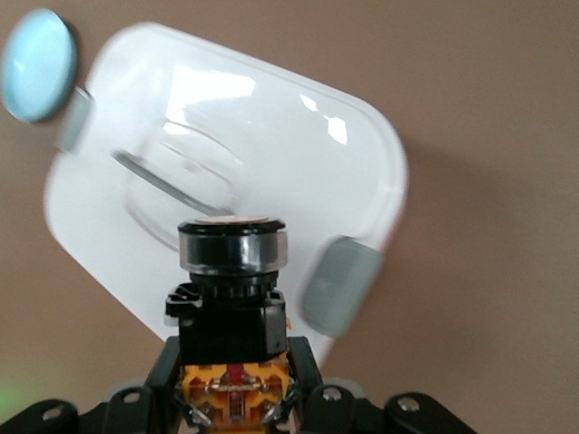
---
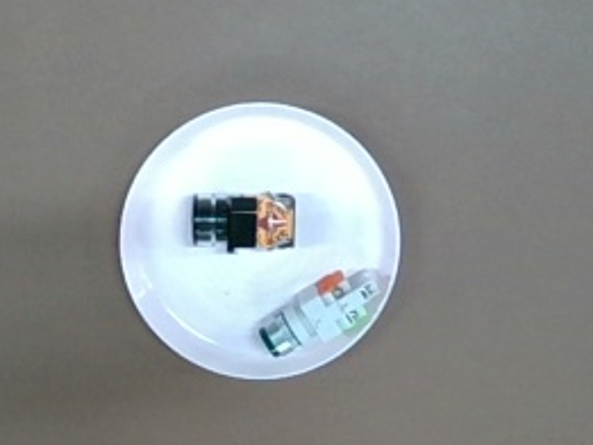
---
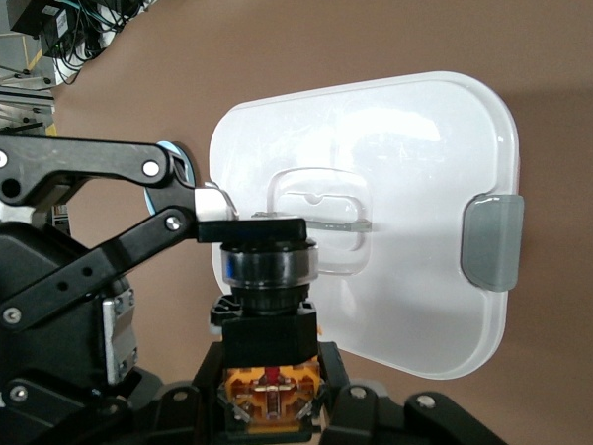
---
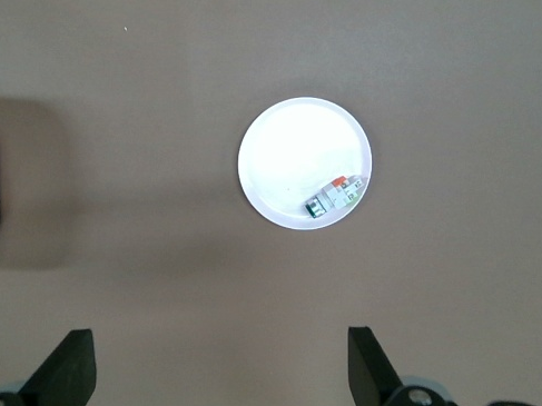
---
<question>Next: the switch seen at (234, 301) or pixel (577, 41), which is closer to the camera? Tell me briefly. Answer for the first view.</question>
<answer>The switch seen at (234, 301) sits closer.</answer>
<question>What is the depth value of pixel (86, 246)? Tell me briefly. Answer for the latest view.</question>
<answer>Pixel (86, 246) sits about 63.6cm away.</answer>
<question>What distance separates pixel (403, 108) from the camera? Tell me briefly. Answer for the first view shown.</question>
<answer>Pixel (403, 108) sits about 43.2cm away.</answer>
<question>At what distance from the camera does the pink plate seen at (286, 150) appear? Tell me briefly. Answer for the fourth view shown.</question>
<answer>The depth is 60.6cm.</answer>
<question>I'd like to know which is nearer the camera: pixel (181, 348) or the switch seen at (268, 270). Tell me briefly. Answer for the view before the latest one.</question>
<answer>Pretty sure it's the switch seen at (268, 270).</answer>
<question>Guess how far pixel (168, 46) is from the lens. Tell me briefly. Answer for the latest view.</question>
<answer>About 58.1cm.</answer>
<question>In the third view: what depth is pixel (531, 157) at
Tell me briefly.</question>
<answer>Maybe 36.6cm.</answer>
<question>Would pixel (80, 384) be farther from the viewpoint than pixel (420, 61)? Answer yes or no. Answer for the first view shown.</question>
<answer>Yes</answer>
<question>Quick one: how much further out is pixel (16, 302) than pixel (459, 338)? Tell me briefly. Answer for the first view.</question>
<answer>28.5cm behind.</answer>
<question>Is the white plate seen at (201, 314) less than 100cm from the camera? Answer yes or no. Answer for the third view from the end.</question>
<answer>Yes</answer>
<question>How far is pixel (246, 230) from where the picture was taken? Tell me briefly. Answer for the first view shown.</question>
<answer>It's 13.5cm away.</answer>
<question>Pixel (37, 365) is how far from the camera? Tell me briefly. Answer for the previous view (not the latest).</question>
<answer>Looks like 14.3cm.</answer>
